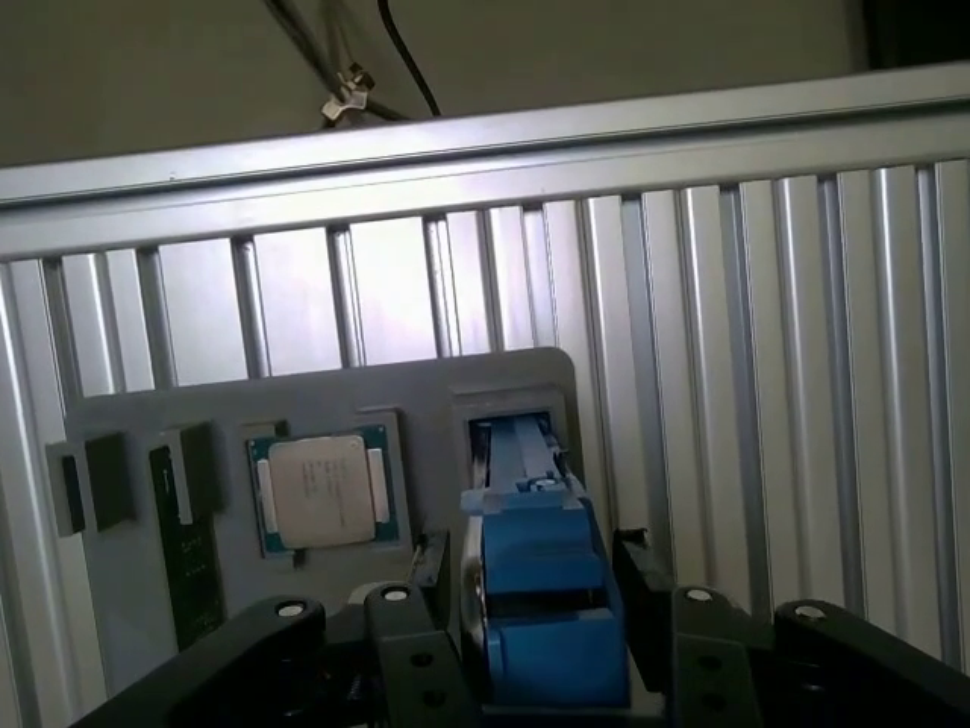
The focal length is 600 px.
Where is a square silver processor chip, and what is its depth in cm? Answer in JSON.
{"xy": [322, 481], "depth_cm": 23.4}
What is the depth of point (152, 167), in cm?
25.2
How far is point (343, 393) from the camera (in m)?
0.25
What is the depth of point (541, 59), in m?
1.00
